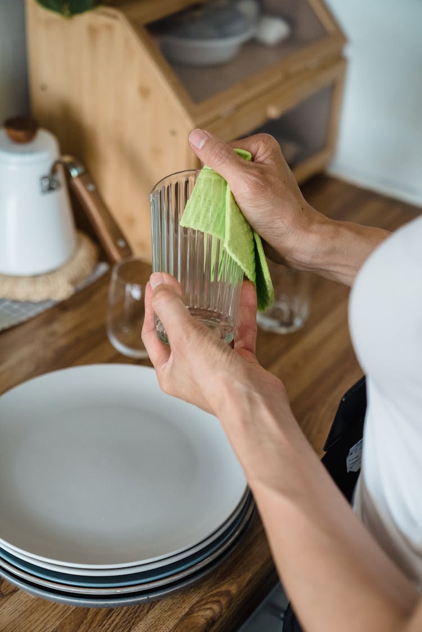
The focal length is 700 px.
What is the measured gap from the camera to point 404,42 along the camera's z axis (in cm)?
136

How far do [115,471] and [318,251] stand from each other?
1.03 ft

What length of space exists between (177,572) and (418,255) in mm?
374

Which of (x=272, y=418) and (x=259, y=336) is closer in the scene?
(x=272, y=418)

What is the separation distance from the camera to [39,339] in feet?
3.20

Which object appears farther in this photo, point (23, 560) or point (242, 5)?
point (242, 5)

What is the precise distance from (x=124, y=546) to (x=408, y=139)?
43.0 inches

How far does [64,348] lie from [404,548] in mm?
582

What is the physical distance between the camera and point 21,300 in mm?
1034

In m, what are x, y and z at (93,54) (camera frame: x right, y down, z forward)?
(-0.18, -0.40, 1.06)

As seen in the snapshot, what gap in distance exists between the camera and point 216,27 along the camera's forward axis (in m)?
1.21

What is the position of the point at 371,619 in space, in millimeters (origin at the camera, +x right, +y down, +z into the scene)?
(98, 187, 430)

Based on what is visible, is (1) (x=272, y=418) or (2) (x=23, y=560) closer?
(1) (x=272, y=418)

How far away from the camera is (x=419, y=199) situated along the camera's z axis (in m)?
1.44

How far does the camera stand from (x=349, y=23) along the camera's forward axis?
140 centimetres

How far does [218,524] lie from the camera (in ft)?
2.19

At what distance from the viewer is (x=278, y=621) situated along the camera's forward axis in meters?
0.80

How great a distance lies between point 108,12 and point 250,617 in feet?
2.71

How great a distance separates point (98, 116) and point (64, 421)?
0.53 meters

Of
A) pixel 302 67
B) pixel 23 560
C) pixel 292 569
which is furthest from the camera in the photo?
pixel 302 67

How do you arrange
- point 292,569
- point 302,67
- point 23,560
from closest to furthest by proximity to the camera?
point 292,569, point 23,560, point 302,67

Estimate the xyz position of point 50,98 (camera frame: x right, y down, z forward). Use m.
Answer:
(-0.26, -0.36, 1.15)

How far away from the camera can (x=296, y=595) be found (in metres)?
0.45
